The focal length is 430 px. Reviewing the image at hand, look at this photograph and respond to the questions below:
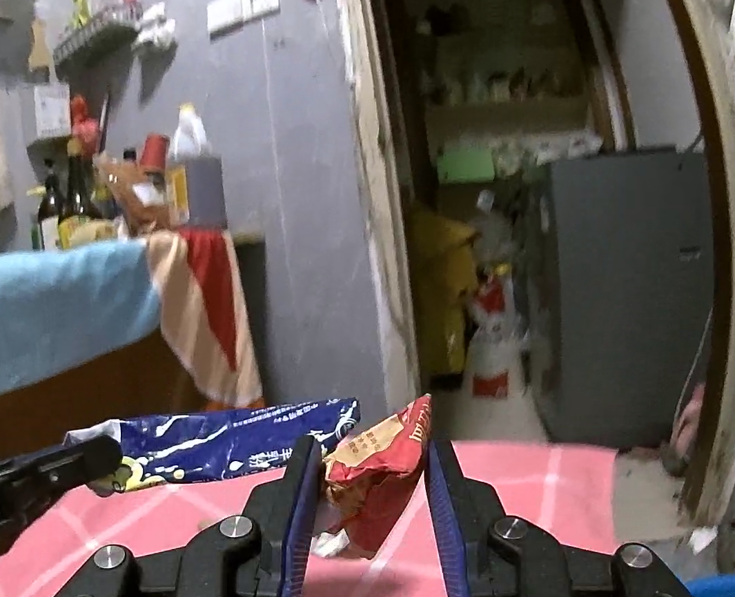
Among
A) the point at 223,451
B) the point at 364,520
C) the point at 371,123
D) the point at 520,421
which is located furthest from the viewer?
the point at 520,421

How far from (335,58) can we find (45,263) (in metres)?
0.607

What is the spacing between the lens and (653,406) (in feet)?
3.197

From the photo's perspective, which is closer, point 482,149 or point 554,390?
point 554,390

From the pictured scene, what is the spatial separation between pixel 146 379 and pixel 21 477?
1.357 ft

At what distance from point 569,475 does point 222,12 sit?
100.2 centimetres

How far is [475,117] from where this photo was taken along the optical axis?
5.988 feet

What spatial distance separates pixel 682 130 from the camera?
0.986 m

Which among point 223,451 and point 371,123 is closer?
point 223,451

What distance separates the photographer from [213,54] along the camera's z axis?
757 mm

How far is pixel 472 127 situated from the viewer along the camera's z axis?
1838 mm

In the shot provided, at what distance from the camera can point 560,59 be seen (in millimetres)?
1638

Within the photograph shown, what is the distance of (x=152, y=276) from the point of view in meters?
0.500

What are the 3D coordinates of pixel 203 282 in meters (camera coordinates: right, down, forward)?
(-0.240, -0.026, 0.594)

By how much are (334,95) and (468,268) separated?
41.71 inches

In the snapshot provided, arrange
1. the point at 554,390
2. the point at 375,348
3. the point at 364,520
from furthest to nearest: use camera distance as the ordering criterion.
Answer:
the point at 554,390
the point at 375,348
the point at 364,520

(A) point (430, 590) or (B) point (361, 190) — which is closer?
(A) point (430, 590)

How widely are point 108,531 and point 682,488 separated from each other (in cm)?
116.1

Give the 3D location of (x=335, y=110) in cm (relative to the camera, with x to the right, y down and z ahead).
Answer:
(-5.7, -34.6, 72.1)

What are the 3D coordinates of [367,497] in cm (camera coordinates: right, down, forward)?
(0.0, 5.4, 10.7)

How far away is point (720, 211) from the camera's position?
623mm

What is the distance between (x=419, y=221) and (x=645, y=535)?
134.4 cm

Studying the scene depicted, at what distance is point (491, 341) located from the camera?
160.1 centimetres
